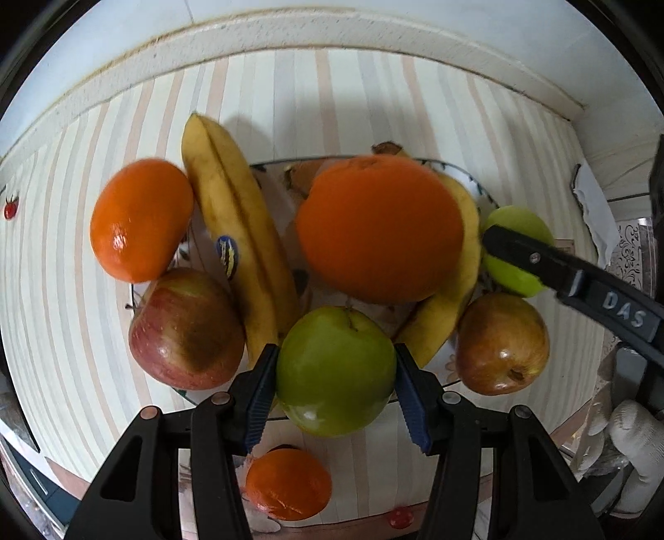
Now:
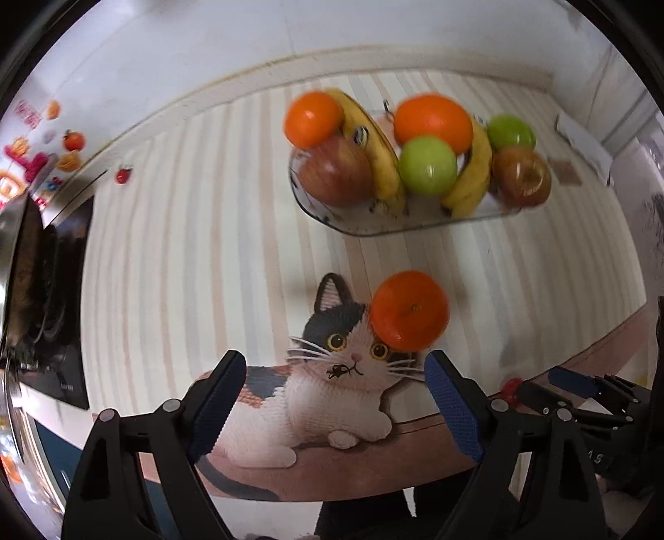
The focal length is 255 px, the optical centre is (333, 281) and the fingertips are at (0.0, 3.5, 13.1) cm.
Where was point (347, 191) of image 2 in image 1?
[193, 384]
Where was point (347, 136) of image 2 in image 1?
[208, 237]
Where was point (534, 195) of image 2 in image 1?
[506, 390]
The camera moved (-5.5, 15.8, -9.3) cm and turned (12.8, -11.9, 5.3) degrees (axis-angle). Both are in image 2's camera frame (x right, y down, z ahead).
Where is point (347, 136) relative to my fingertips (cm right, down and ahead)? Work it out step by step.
Match in image 1: (208, 237)
Lens distortion: too large to triangulate
Depth by eye: about 22.7 cm
Right of the camera: about 1.5 cm
Down from the camera: about -14.6 cm
Offset = (right, down, depth) - fingertips = (1.5, -14.6, 22.7) - (0.0, 3.5, 13.1) = (1.5, -18.1, 9.6) cm
Between the fingers? no
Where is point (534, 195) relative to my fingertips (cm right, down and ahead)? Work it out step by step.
Match in image 1: (506, 390)
Lens distortion: too large to triangulate
Depth by eye: about 17.1 cm
Right of the camera: about 18.7 cm
Down from the camera: about -8.0 cm
Offset = (right, down, depth) - fingertips = (18.7, -8.0, 17.1) - (0.0, 3.5, 13.1) = (18.7, -11.5, 4.0) cm
Between the fingers? no
